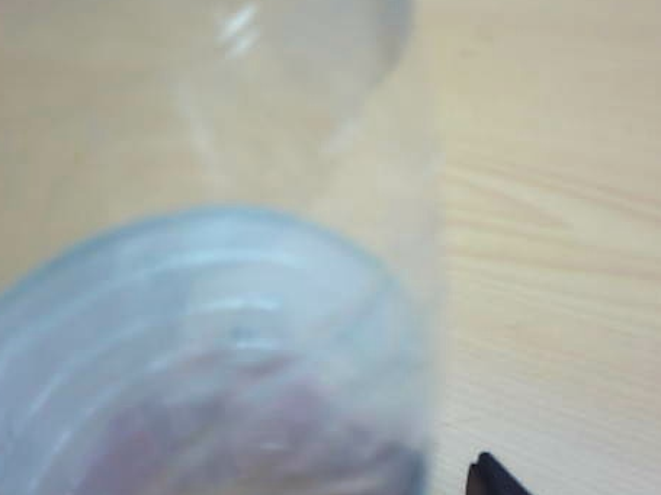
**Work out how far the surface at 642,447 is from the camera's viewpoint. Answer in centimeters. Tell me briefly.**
The surface at 642,447 appears at a camera distance of 20.9 cm.

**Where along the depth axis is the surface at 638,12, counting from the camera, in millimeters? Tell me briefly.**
Relative to the camera, the surface at 638,12 sits at a depth of 437 mm.

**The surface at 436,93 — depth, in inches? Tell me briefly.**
The z-distance from the camera to the surface at 436,93 is 15.0 in.

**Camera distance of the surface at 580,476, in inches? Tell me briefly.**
The surface at 580,476 sits 8.0 in from the camera.

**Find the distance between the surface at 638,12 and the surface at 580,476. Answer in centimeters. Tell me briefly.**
The surface at 638,12 and the surface at 580,476 sit about 34.4 cm from each other.

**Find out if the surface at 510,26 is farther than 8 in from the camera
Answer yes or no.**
Yes

